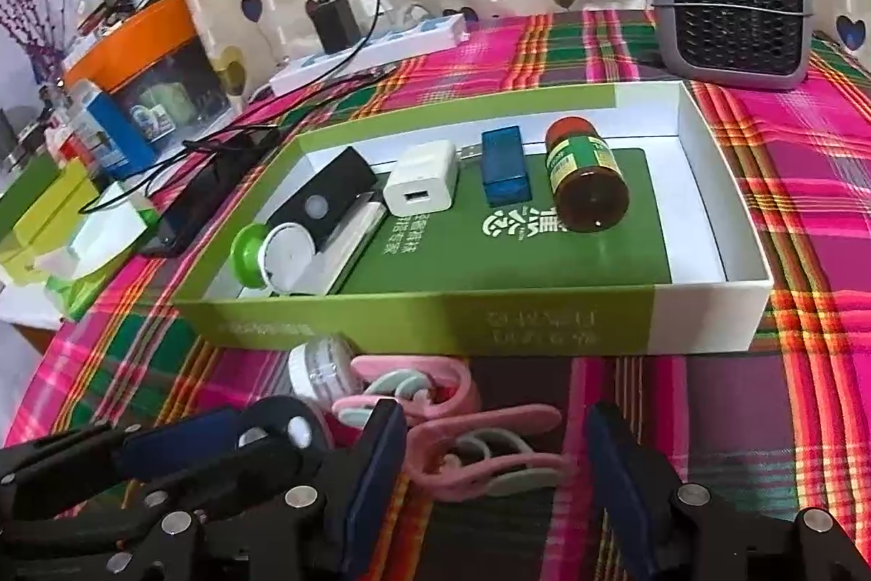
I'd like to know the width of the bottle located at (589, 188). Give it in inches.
1.1 inches

